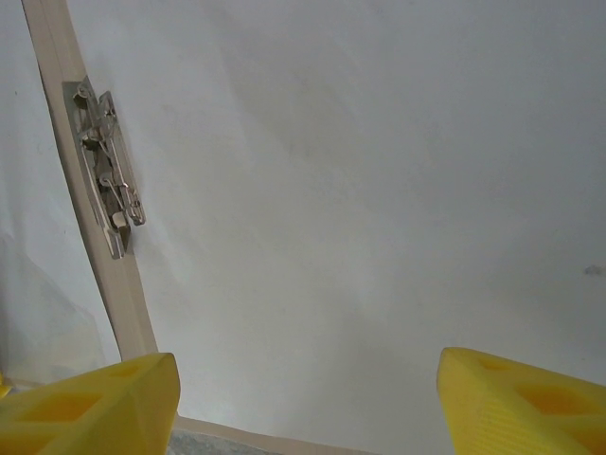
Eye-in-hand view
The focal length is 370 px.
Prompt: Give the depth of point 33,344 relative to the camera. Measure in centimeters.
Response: 32.2

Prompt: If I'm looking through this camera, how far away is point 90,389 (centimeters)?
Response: 7.1

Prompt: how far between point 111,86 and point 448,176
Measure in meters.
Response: 0.178

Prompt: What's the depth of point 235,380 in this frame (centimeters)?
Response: 18.4

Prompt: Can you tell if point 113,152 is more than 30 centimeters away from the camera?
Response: No.

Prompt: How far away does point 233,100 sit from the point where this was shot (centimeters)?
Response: 15.2

